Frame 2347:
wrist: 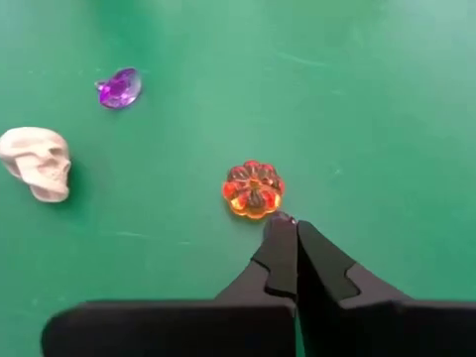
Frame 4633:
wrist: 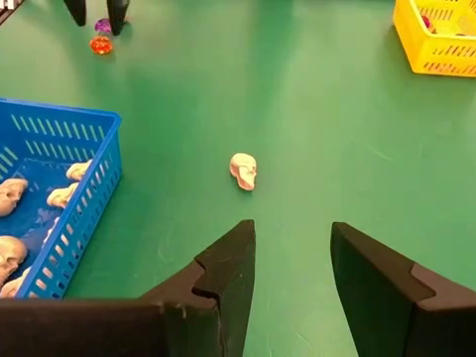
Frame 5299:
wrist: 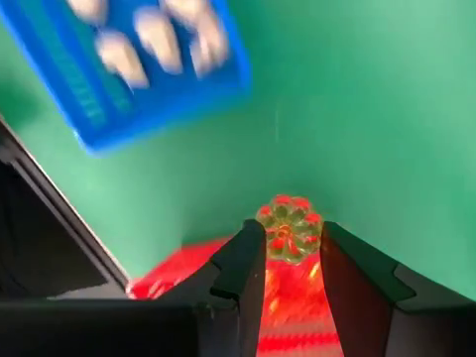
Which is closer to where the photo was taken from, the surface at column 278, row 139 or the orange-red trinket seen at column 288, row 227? The orange-red trinket seen at column 288, row 227
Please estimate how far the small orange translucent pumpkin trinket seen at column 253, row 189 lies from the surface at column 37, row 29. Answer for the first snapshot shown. 16 centimetres
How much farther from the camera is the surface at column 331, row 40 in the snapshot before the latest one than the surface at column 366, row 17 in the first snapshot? 21 centimetres
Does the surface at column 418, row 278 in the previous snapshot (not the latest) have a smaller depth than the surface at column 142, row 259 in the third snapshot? Yes
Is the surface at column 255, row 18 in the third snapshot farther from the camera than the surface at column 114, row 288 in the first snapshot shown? Yes
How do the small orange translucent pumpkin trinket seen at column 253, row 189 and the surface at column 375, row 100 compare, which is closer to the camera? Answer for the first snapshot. The small orange translucent pumpkin trinket seen at column 253, row 189
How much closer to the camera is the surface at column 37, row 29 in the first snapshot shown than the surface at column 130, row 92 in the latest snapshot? 4 centimetres
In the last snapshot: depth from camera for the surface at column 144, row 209 29 centimetres
